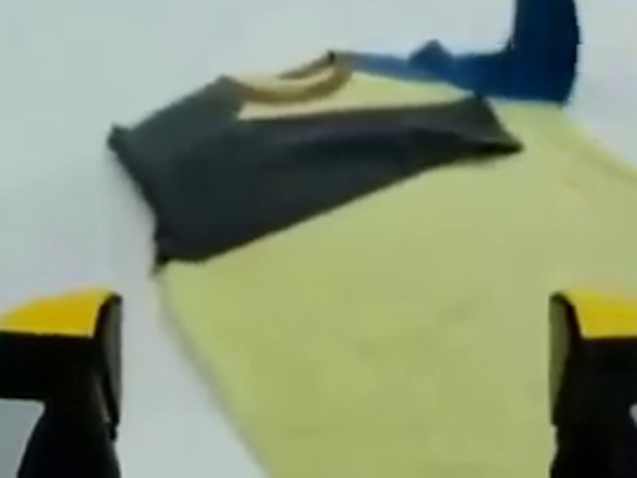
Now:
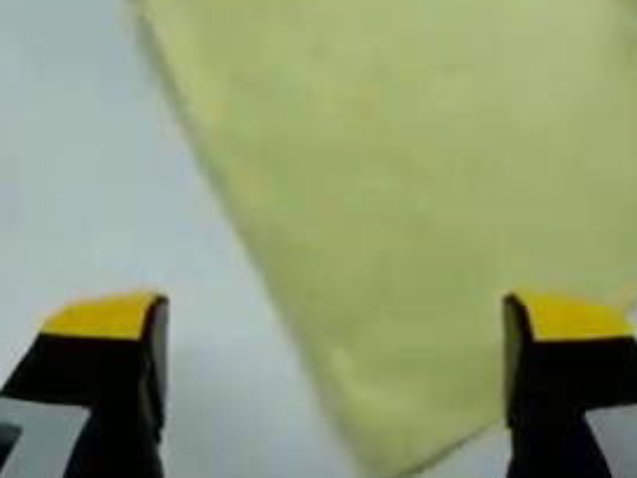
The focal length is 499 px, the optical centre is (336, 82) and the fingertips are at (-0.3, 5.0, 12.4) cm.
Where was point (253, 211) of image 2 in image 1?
out of view
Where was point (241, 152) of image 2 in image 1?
[275, 435]
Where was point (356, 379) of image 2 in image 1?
out of view
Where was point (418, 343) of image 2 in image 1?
out of view
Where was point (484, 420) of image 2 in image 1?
out of view
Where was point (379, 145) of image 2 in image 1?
[400, 405]
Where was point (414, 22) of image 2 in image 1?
[417, 270]
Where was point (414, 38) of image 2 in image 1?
[419, 288]
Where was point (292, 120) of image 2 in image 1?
[319, 395]
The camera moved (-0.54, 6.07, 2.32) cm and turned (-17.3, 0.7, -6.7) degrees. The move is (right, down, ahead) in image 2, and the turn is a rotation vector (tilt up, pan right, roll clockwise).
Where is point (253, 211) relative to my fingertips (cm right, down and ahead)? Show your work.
Match in image 1: out of view, so can't triangulate
Estimated depth ≈ 17.4 cm
Right of the camera = (x − centre x) × depth ÷ focal length = (253 − 336) × 17.4 ÷ 499 = -2.9 cm
Down from the camera = (y − centre y) × depth ÷ focal length = (211 − 82) × 17.4 ÷ 499 = 4.5 cm
From the fingertips = (right, down, depth) − fingertips = (-2.9, 4.5, 17.4) − (-0.3, 5.0, 12.4) = (-2.6, -0.5, 5.0) cm
Between the fingers? no
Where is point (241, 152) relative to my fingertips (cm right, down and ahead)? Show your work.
Match in image 1: (275, 435)
Lens distortion: too large to triangulate
Estimated depth ≈ 19.1 cm
Right of the camera = (x − centre x) × depth ÷ focal length = (241 − 336) × 19.1 ÷ 499 = -3.6 cm
Down from the camera = (y − centre y) × depth ÷ focal length = (152 − 82) × 19.1 ÷ 499 = 2.7 cm
From the fingertips = (right, down, depth) − fingertips = (-3.6, 2.7, 19.1) − (-0.3, 5.0, 12.4) = (-3.3, -2.3, 6.7) cm
Between the fingers? no
